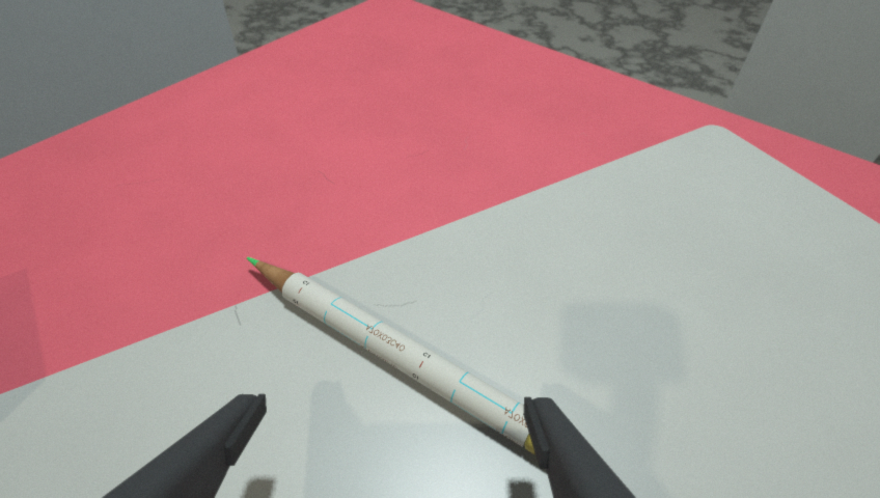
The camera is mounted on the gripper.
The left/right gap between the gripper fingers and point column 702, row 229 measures 13.2 centimeters right.
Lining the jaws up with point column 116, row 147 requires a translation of 15.7 centimeters left and 6.3 centimeters up.
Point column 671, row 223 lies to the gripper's right.
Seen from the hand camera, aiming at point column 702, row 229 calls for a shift up.
